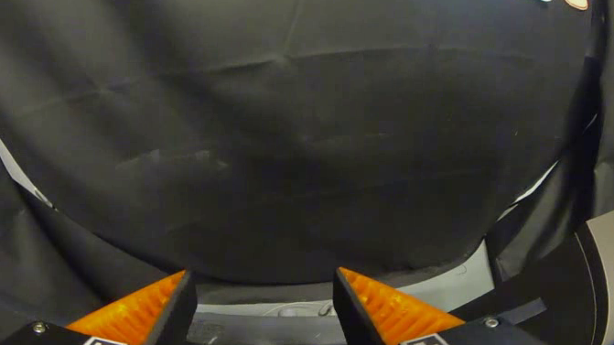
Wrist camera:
(1) Determine whether the point at <320, 4> or the point at <461, 279> is closer to the camera.
(A) the point at <320, 4>
(B) the point at <461, 279>
Solution: A
(2) Camera distance of the point at <460, 99>?
(A) 0.161m
(B) 0.596m
(C) 0.310m
Solution: B
(3) Which lies at the greater depth: the point at <108, 52> or the point at <281, 136>?
(A) the point at <281, 136>
(B) the point at <108, 52>
Solution: A
(4) How far from the point at <281, 136> is the point at <45, 210>?
(A) 0.552m
(B) 0.306m
Solution: A
(5) What distance separates the point at <460, 99> from the point at <320, 4>?
(A) 0.120m
(B) 0.216m
(C) 0.695m
(D) 0.387m
Solution: D
(6) Based on this photo, what's the distance between the point at <108, 52> and the point at <461, 279>?
(A) 1.471m
(B) 3.086m
Solution: A
(7) How far from the camera would you say the point at <45, 210> is?
(A) 0.457m
(B) 0.225m
Solution: A
